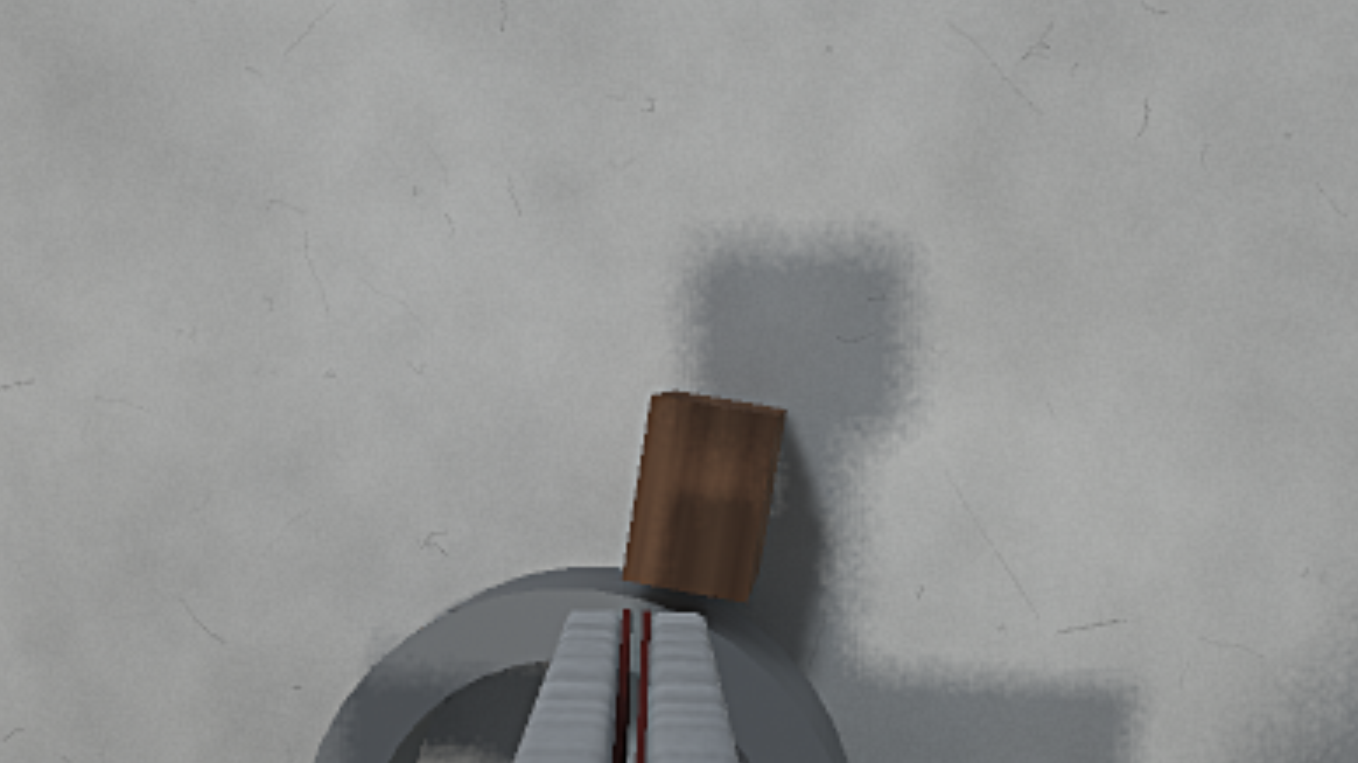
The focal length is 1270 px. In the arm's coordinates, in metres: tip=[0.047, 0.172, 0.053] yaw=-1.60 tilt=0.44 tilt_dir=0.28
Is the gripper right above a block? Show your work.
Block: pixel (705, 495)
Where the gripper would land: (740, 516)
Offset right in the image ≈ -0.006 m
Offset up in the image ≈ 0.004 m
Image right, in the arm's axes = (cos(yaw), sin(yaw)) = (cos(-1.60), sin(-1.60)) = (-0.029, -1.000)
Image up, in the arm's axes = (-sin(yaw), cos(yaw)) = (1.000, -0.029)
Move = offset right × image right + offset up × image up = -0.006 × (-0.029, -1.000) + 0.004 × (1.000, -0.029) = (0.004, 0.006) m
Goal = tip + move = (0.047, 0.172) + (0.004, 0.006) = (0.051, 0.178) m
Length of the move = √(0.004² + 0.006²) = 0.007 m
Lined up (within 0.02 m)? 0.007 < 0.02, so yes
